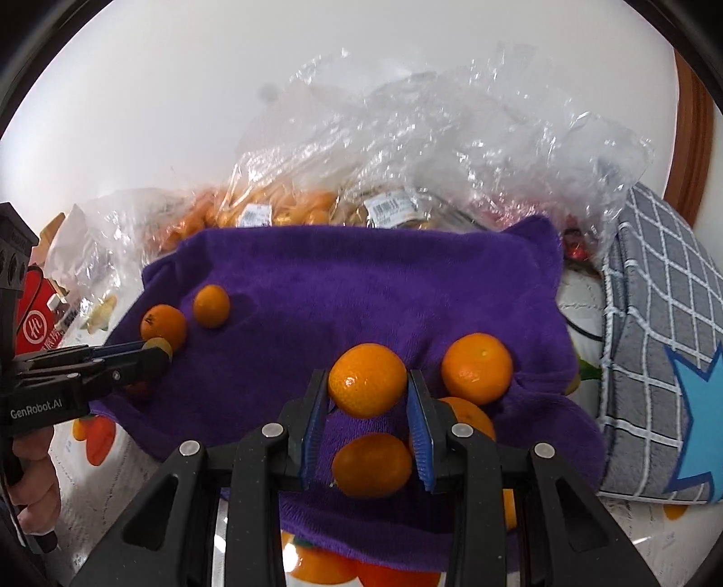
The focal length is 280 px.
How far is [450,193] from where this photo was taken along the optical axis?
236 mm

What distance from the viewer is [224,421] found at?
0.15 metres

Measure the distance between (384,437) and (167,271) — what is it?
25.3 centimetres

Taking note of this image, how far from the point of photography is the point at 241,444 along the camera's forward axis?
0.228 feet

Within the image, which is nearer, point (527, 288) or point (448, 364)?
point (448, 364)

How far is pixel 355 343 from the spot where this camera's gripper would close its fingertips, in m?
0.06

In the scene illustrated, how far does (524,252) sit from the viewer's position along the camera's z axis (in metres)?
0.18

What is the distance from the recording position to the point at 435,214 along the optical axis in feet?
0.76

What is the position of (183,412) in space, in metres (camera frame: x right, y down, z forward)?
(-0.127, 0.073, 0.152)

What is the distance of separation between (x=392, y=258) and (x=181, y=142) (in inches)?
16.50

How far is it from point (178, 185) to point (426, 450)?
546 millimetres

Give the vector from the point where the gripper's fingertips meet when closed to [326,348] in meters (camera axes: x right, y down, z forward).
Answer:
(-0.028, -0.009, 0.054)

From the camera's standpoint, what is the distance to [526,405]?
121mm

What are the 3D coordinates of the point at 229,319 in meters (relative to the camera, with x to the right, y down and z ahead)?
(-0.112, 0.010, 0.208)

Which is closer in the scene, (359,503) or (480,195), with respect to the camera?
(359,503)

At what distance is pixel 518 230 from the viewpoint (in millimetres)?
204

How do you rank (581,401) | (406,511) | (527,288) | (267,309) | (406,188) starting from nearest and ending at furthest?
(406,511) → (581,401) → (527,288) → (267,309) → (406,188)

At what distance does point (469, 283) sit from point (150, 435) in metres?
0.24

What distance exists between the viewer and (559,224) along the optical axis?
0.19 meters

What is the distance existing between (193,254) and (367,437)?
253 mm

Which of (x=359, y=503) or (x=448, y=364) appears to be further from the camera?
(x=448, y=364)

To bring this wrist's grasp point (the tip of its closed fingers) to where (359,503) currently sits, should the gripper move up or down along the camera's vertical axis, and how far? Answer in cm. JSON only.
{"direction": "down", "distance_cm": 5.9}

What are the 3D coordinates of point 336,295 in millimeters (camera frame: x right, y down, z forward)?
(-24, -9, 218)

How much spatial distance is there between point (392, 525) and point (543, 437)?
3.20 inches

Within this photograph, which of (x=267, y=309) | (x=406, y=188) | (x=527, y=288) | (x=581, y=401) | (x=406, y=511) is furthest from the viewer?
(x=406, y=188)

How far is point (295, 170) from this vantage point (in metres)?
0.30

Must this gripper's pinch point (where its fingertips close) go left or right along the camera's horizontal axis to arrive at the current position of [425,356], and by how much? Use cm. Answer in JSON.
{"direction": "right", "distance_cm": 3.5}
